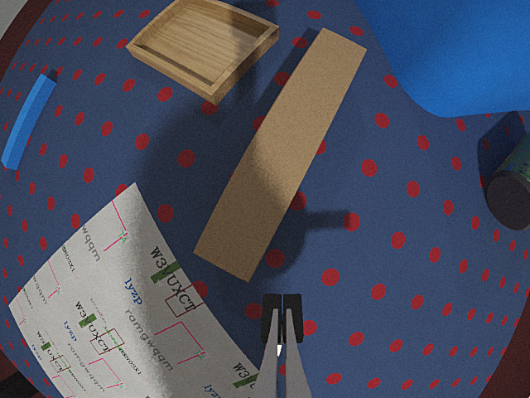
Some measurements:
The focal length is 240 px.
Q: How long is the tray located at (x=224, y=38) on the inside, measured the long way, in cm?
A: 10.1 cm
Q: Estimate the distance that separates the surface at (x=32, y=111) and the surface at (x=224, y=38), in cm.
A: 23.5 cm
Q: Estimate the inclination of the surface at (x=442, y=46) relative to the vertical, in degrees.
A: 0°
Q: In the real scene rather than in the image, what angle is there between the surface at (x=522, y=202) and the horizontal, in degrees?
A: 90°
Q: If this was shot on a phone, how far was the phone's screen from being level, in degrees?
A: 3°
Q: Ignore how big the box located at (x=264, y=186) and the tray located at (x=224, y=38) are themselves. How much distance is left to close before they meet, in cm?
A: 3.8 cm
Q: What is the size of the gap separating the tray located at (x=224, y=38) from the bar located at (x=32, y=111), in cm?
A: 11.7 cm
